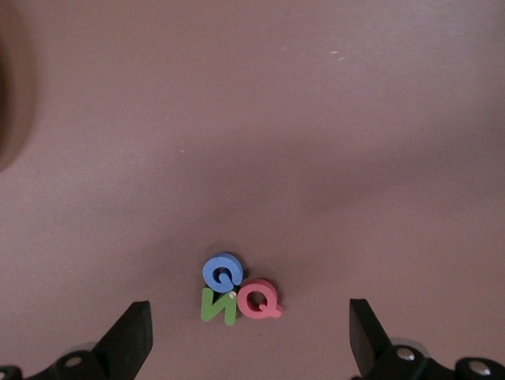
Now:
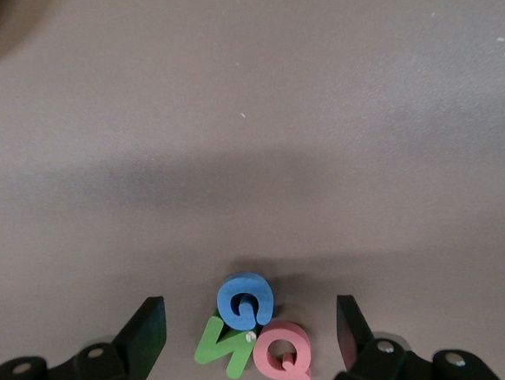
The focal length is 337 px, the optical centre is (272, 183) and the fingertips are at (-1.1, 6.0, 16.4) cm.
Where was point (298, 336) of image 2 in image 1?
[264, 287]
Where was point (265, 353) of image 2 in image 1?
[245, 303]
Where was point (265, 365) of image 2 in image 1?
[248, 310]
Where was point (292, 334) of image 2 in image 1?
[260, 286]
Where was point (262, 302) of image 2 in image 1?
[233, 271]
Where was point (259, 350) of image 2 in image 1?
[241, 302]
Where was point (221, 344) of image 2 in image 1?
[216, 305]
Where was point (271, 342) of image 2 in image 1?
[247, 294]
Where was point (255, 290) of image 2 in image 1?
[227, 264]
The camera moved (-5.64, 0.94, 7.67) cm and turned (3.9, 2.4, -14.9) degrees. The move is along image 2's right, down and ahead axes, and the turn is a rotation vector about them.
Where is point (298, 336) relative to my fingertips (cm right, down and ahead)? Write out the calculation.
In image 1: (264, 287)
Lens distortion: small
Without the rotation = (264, 287) rotated by (-3.9, -2.4, 14.9) degrees = (219, 305)
Disparity in x = 219 - 298 = -79 px
Pixels from centre = 219 - 272 = -53 px
Depth = (focal length · move right - pixels from centre · move ahead) / disparity = (337 · (-5.64) - (-53) · 7.67) / (-79) = (-1900.68 - (-406.51)) / (-79) = -1494.17 / (-79) = 18.9 cm
Right of the camera = (x - centre x) · depth / focal length = (298 - 272) · 18.9 / 337 = 1.5 cm
Down from the camera = (y - centre y) · depth / focal length = (336 - 183) · 18.9 / 337 = 8.6 cm
From the fingertips = (right, down, depth) - fingertips = (1.5, 8.6, 18.9) - (-1.1, 6.0, 16.4) = (2.6, 2.6, 2.5) cm
Between the fingers? no
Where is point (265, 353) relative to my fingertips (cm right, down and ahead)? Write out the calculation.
In image 1: (245, 303)
Lens distortion: small
Without the rotation = (245, 303) rotated by (-3.9, -2.4, 14.9) degrees = (196, 317)
Disparity in x = 196 - 265 = -69 px
Pixels from centre = 196 - 272 = -76 px
Depth = (focal length · move right - pixels from centre · move ahead) / disparity = (337 · (-5.64) - (-76) · 7.67) / (-69) = (-1900.68 - (-582.92)) / (-69) = -1317.76 / (-69) = 19.1 cm
Right of the camera = (x - centre x) · depth / focal length = (265 - 272) · 19.1 / 337 = -0.4 cm
Down from the camera = (y - centre y) · depth / focal length = (353 - 183) · 19.1 / 337 = 9.6 cm
From the fingertips = (right, down, depth) - fingertips = (-0.4, 9.6, 19.1) - (-1.1, 6.0, 16.4) = (0.7, 3.6, 2.7) cm
Between the fingers? no
